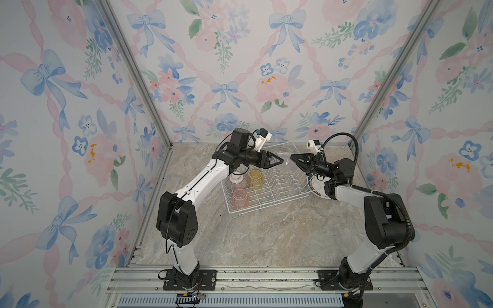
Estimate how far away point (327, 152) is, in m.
1.191
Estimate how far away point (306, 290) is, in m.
0.741
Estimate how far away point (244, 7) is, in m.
0.734
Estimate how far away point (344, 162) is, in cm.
67.7
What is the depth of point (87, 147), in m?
0.625
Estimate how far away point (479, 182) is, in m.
0.559
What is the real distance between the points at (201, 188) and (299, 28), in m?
0.756
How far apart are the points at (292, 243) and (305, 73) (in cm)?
80.0
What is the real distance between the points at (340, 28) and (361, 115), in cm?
50.1
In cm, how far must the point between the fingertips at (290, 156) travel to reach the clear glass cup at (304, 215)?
33.3
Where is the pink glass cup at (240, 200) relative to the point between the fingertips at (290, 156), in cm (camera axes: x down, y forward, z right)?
19.8, 9.7, -20.5
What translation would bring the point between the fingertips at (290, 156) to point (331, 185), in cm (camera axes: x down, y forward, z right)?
11.3, -4.9, 14.5
